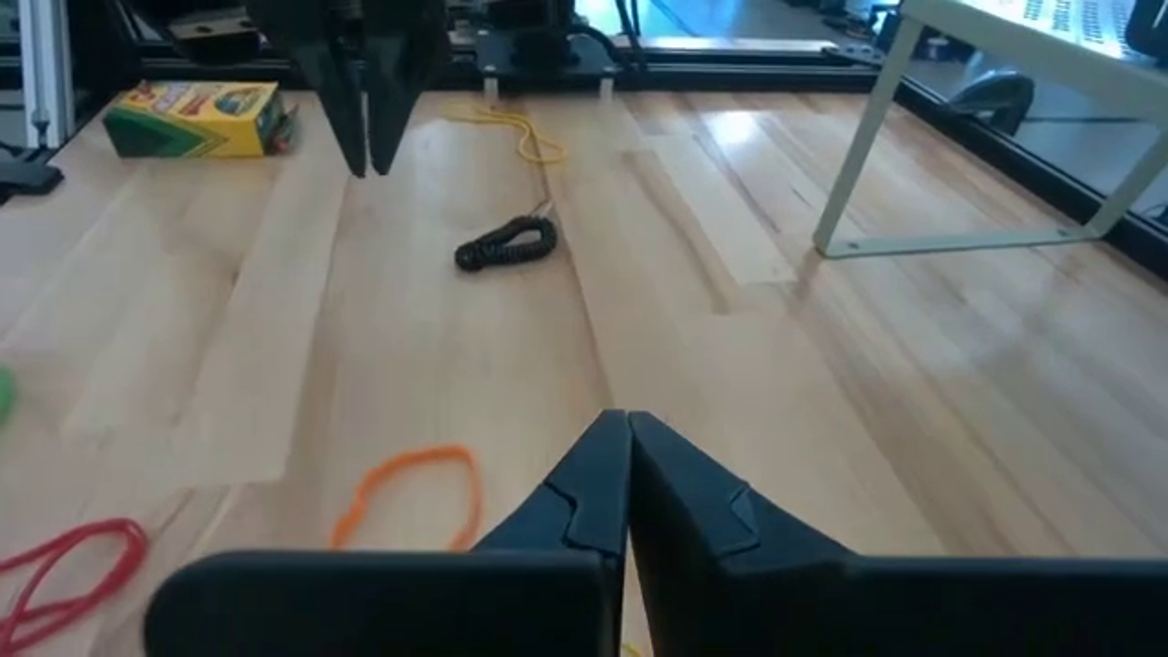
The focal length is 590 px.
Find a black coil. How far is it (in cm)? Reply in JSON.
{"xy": [488, 252], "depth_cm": 33.9}
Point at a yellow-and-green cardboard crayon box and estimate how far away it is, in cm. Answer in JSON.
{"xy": [172, 119], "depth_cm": 40.2}
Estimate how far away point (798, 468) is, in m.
0.253
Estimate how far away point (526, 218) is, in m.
0.361
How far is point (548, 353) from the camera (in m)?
0.295
